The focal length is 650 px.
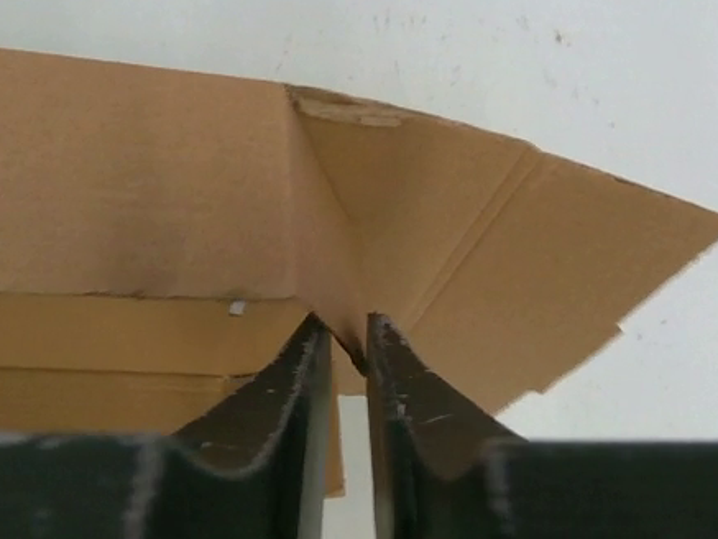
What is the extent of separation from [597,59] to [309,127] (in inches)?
11.81

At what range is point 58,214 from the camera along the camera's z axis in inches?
4.98

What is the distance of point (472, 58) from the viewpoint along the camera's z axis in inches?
14.48

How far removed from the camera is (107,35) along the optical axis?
0.32 m

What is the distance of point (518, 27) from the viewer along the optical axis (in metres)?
0.38

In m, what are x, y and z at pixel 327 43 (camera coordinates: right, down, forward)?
(-0.017, -0.123, 0.348)

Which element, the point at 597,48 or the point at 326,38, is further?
the point at 597,48

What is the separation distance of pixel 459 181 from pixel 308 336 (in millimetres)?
62

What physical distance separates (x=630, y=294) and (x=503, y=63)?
0.22m

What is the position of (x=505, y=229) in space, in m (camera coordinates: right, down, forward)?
(0.040, -0.011, 0.175)

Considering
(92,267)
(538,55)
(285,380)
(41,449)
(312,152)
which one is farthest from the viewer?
(538,55)

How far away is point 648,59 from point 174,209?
364 millimetres

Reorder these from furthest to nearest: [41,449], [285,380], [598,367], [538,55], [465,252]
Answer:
[538,55]
[598,367]
[465,252]
[285,380]
[41,449]

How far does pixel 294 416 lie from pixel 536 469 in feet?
0.19

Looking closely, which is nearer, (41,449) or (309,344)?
(41,449)

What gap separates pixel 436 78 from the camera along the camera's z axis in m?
0.36

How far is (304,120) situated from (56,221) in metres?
0.06

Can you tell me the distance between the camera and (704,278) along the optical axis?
369 millimetres

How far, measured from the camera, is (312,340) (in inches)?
4.89

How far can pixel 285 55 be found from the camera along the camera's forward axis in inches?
13.39

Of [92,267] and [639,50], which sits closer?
[92,267]

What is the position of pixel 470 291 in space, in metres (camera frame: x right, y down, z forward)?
(0.035, 0.007, 0.202)

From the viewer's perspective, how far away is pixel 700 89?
40.3 cm
